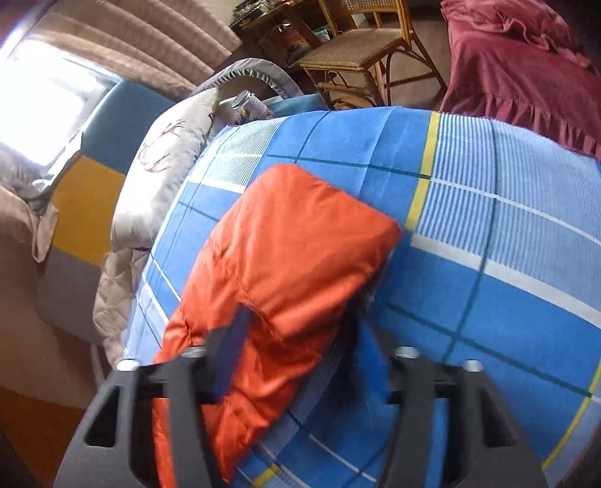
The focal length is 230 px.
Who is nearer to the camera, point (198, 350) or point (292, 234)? The nearer one is point (198, 350).
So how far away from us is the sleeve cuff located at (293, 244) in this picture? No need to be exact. Approximately 10 cm.
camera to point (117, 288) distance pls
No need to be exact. Its depth is about 56 cm.
